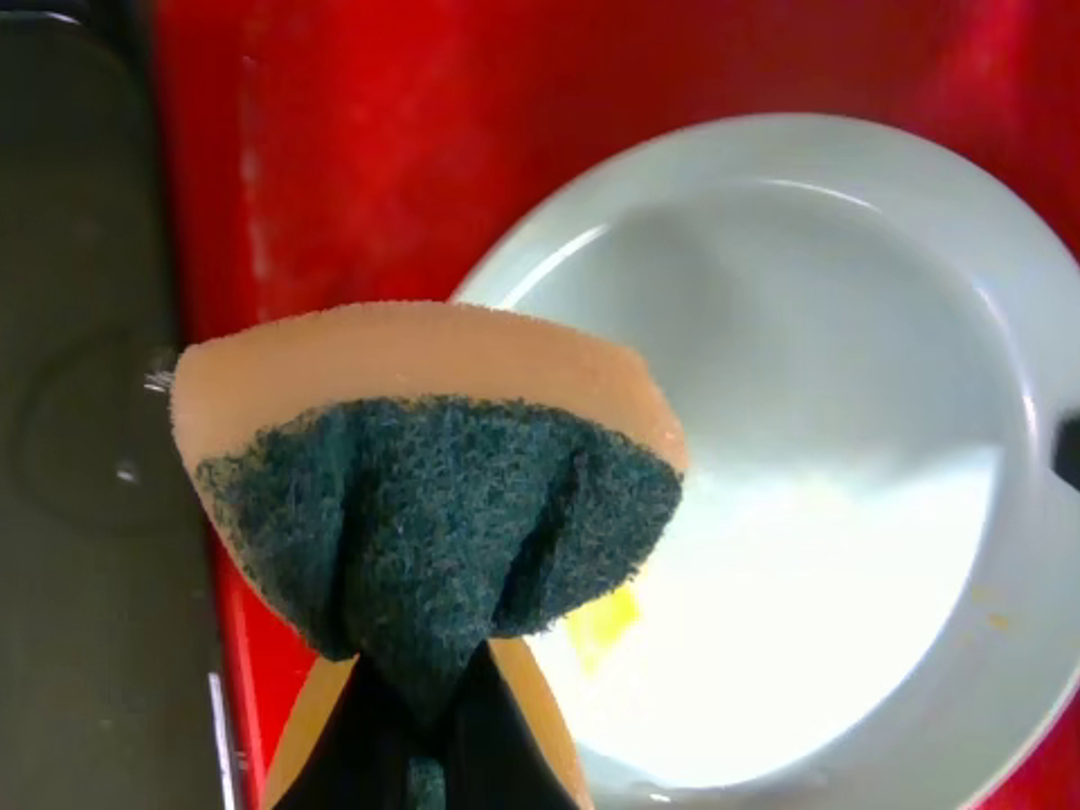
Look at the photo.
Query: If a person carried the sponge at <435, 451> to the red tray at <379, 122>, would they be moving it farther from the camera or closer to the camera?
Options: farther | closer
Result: farther
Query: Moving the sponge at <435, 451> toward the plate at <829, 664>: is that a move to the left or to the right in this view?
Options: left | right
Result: right
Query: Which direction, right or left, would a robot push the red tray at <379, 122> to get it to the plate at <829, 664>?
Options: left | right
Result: right
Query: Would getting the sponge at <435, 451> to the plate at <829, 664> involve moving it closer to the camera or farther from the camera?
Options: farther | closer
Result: farther
